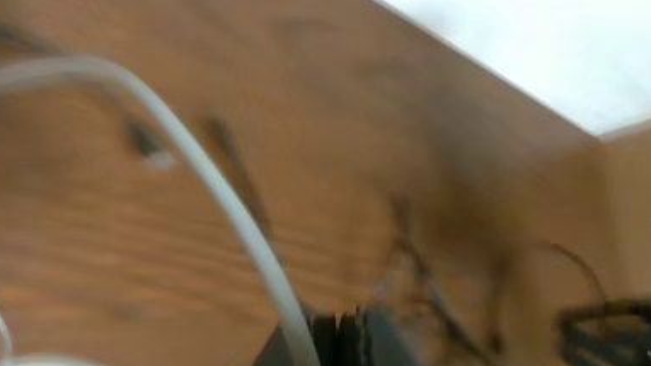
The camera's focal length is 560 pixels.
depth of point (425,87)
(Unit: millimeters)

about 608mm

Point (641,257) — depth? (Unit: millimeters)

about 978mm

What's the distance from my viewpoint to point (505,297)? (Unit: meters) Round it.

about 0.63m

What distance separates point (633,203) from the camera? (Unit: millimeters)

about 1002mm

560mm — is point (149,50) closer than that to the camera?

yes

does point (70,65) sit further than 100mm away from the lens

yes

